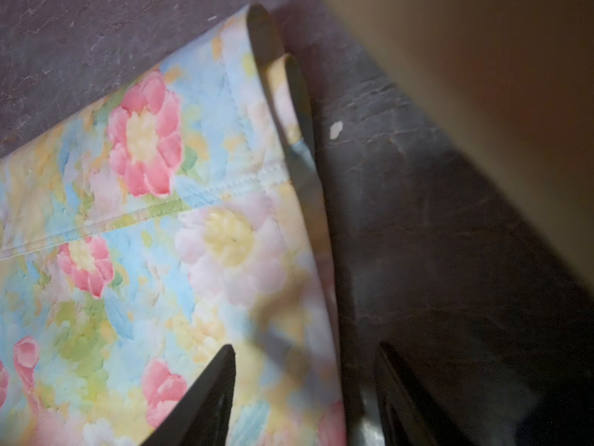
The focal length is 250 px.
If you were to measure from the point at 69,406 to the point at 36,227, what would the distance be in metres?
0.10

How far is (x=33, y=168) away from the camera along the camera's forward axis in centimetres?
15.3

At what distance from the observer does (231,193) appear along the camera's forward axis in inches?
3.90

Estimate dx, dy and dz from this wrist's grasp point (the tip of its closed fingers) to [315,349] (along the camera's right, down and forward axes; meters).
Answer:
(0.007, -0.003, 0.001)

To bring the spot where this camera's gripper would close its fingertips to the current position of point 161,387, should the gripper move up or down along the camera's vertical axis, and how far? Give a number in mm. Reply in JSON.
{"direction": "down", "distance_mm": 29}

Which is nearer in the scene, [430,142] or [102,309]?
[430,142]

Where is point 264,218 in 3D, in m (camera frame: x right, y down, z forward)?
(-0.013, -0.002, 0.096)

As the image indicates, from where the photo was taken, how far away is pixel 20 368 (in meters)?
0.17

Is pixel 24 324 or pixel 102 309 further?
pixel 24 324

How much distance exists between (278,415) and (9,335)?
0.20m

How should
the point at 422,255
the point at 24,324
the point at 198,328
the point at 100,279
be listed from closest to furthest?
1. the point at 422,255
2. the point at 198,328
3. the point at 100,279
4. the point at 24,324

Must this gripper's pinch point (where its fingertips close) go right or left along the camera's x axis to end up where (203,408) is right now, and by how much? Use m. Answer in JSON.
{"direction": "left", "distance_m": 0.025}

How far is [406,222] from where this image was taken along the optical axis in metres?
0.10

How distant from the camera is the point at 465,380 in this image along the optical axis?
0.09m

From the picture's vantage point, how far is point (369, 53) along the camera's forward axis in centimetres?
10.2

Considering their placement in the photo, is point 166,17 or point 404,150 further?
point 166,17

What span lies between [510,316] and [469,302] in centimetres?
1.2

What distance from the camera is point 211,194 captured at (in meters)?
0.10

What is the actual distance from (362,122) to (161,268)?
4.33 inches

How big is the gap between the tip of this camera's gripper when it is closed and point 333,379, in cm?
1.5

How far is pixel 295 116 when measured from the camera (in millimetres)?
90

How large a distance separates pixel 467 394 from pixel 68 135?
0.21m

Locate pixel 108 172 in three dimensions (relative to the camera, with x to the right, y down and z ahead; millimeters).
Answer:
(-92, -23, 124)

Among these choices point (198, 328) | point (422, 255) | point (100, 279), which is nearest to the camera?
point (422, 255)

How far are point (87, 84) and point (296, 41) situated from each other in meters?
0.17

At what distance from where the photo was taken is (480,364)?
0.278 ft

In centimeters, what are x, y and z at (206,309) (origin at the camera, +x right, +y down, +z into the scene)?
(-4.0, 3.6, 11.3)
